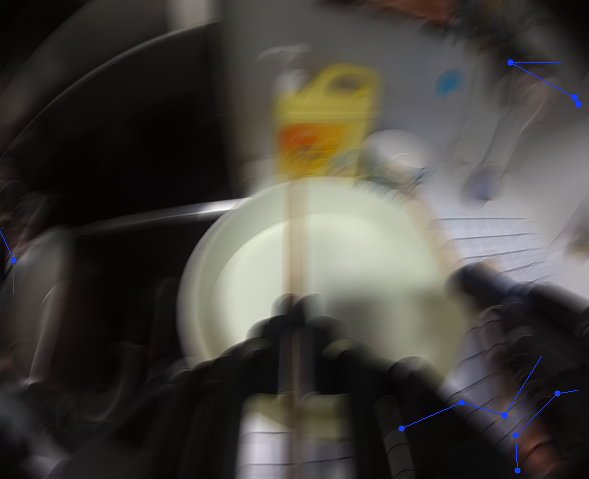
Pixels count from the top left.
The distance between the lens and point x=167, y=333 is 240 mm.
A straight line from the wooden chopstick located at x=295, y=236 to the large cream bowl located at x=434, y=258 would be 193 mm long.
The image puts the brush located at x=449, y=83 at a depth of 223 mm.
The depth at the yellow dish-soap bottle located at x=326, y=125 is 270 mm.
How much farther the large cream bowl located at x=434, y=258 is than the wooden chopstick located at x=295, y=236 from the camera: 82 mm.
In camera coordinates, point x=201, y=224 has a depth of 353 mm.
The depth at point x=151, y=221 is 363 mm.
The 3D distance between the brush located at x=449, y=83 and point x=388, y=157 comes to 183 mm.
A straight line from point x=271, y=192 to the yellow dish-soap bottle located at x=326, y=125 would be 117 mm long.
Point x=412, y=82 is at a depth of 283 mm.
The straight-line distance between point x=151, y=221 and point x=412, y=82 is 544 mm.
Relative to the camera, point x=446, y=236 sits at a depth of 328 mm.
